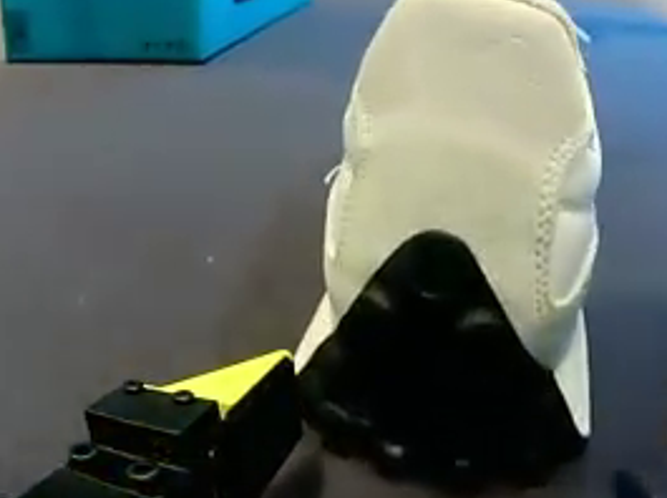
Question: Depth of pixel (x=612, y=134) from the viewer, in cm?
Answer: Looks like 32.9 cm.

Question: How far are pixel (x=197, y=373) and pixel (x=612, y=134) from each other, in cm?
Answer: Around 31.1 cm, point to point.

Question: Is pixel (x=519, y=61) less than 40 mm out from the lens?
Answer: no

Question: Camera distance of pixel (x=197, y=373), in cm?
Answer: Close to 17.6 cm.

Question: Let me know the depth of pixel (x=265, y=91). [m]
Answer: Approximately 0.411 m.

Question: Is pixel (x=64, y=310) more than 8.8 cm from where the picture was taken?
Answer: yes

